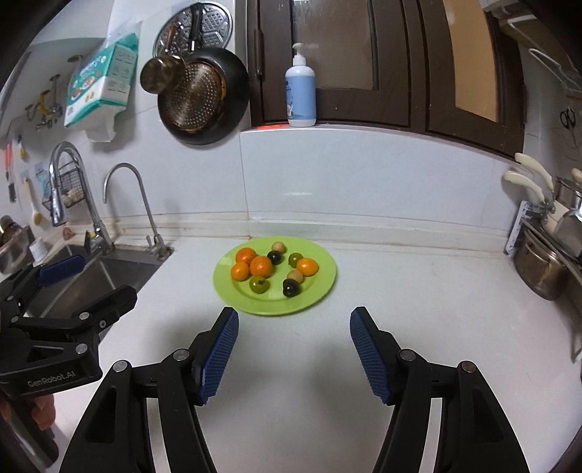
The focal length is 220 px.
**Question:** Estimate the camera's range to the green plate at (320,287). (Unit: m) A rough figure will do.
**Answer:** 0.35

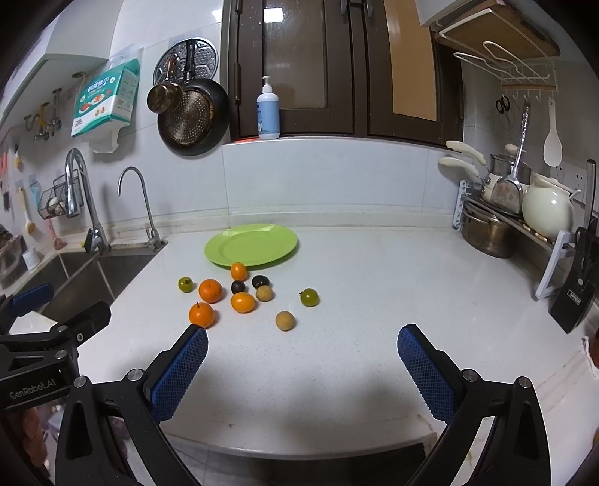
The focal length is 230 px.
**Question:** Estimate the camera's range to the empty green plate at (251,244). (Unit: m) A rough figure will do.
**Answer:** 0.54

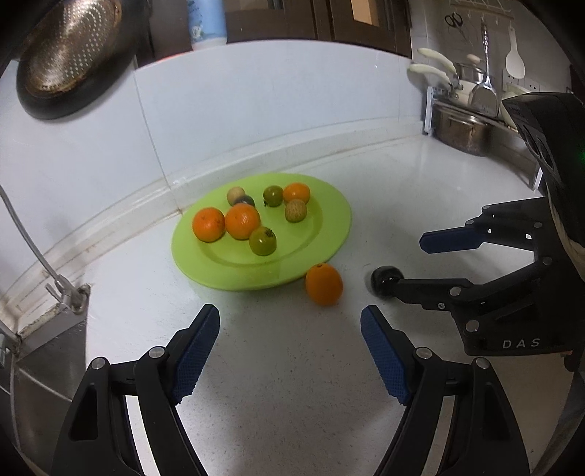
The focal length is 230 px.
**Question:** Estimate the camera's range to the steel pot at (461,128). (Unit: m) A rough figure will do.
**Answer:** 0.41

